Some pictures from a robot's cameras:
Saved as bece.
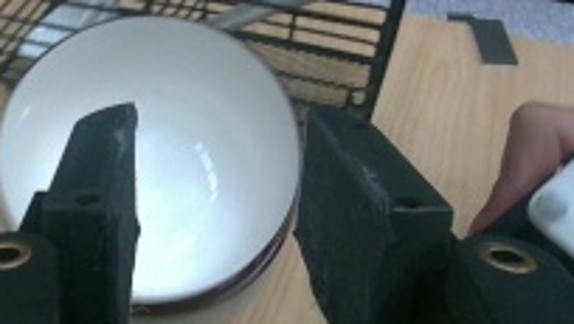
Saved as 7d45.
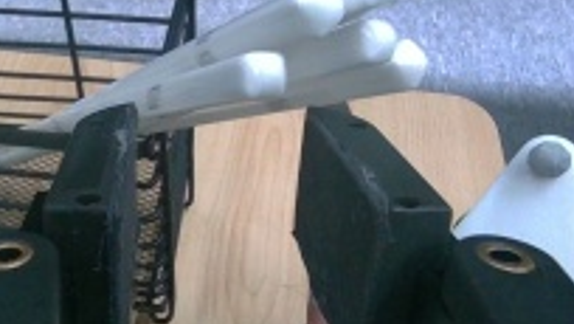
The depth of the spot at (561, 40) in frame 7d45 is 145.3 cm.
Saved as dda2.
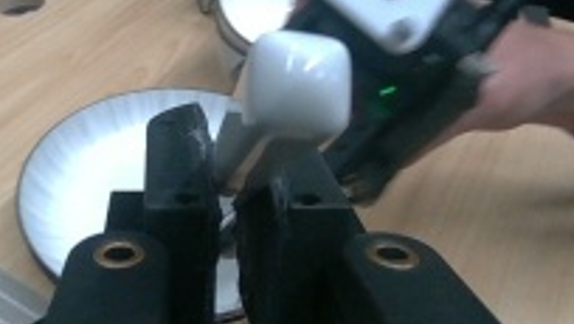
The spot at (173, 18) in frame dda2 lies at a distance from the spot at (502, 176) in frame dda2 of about 30.3 cm.
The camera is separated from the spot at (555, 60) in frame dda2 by 31.7 cm.
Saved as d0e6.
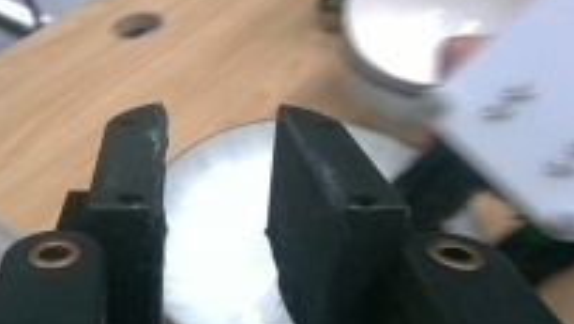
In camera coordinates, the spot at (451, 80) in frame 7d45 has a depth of 133.4 cm.
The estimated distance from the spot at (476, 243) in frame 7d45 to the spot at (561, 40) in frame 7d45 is 150.9 cm.
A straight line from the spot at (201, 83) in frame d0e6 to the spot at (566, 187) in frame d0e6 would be 36.7 cm long.
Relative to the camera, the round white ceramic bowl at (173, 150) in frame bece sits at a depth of 22.8 cm.
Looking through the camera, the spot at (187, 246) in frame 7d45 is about 29.8 cm away.
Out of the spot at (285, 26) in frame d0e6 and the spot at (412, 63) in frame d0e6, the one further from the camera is the spot at (285, 26) in frame d0e6.
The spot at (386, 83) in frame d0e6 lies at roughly 38.2 cm from the camera.
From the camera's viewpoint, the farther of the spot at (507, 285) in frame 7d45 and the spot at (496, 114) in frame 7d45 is the spot at (496, 114) in frame 7d45.
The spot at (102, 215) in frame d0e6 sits 7.2 cm from the camera.
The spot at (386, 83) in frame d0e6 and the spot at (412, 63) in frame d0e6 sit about 1.9 cm from each other.
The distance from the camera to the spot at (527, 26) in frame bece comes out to 149.6 cm.
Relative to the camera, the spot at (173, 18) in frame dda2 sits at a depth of 55.2 cm.
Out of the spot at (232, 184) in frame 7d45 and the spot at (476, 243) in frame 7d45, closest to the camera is the spot at (476, 243) in frame 7d45.
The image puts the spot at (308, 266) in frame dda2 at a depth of 8.0 cm.
